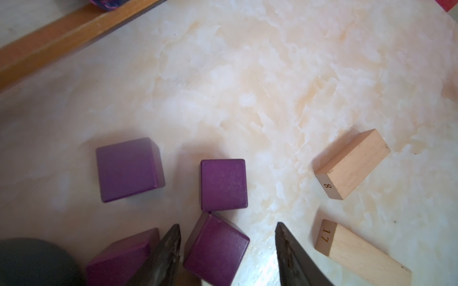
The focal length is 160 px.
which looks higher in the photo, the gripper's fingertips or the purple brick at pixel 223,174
The purple brick at pixel 223,174

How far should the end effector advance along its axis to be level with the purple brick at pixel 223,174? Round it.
About 2 cm

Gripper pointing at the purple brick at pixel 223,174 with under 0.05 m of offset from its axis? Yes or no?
Yes

